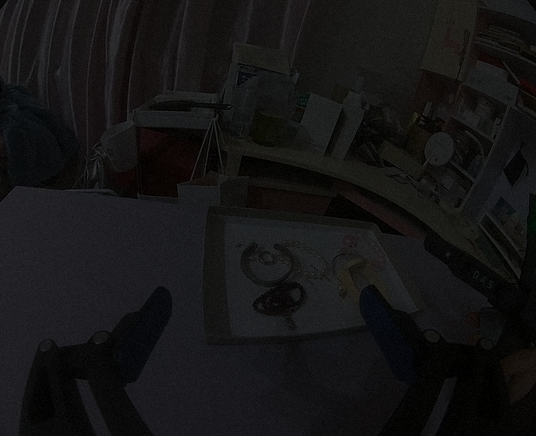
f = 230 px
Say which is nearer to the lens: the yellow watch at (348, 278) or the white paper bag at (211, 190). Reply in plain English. Looking at the yellow watch at (348, 278) and the white paper bag at (211, 190), what sits nearer the lens is the yellow watch.
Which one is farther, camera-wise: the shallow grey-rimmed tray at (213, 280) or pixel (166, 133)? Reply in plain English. Between the shallow grey-rimmed tray at (213, 280) and pixel (166, 133), the one lying at greater depth is pixel (166, 133).
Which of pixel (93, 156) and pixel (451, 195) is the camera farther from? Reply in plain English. Of pixel (93, 156) and pixel (451, 195), the more remote from the camera is pixel (451, 195).
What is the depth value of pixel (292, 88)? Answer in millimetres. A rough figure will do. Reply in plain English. The range from the camera to pixel (292, 88) is 620 mm.
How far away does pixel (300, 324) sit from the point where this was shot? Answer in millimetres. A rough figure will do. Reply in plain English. The distance between the lens and pixel (300, 324) is 232 mm.
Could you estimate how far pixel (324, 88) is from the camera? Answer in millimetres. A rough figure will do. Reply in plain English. From the viewpoint of this photo, pixel (324, 88) is 903 mm away.
